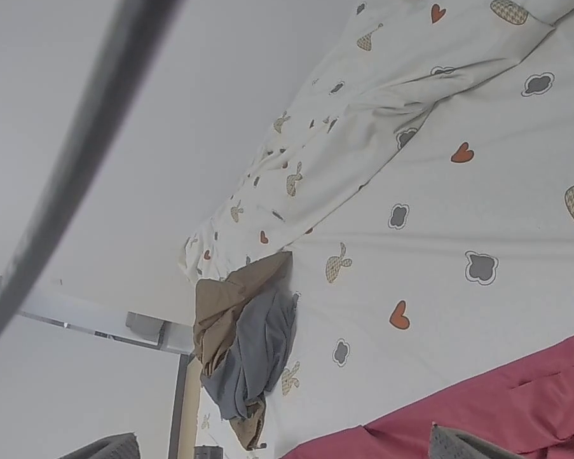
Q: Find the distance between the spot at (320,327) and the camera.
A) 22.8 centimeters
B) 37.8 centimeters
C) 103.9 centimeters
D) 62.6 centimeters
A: D)
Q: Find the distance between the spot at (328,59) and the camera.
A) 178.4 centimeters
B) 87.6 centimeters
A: B)
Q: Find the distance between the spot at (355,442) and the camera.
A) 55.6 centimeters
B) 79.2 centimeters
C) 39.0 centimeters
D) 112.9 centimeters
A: C)
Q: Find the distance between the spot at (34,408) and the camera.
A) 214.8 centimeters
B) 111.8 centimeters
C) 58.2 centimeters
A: A)
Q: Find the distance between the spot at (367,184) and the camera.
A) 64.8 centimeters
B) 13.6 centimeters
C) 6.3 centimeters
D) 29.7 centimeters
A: A)
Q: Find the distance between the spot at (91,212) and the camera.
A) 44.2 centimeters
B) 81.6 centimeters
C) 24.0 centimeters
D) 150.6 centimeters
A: D)
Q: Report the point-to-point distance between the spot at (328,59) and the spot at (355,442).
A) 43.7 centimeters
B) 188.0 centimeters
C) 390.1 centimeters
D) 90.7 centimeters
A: D)
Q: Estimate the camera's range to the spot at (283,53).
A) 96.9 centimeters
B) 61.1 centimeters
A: A)
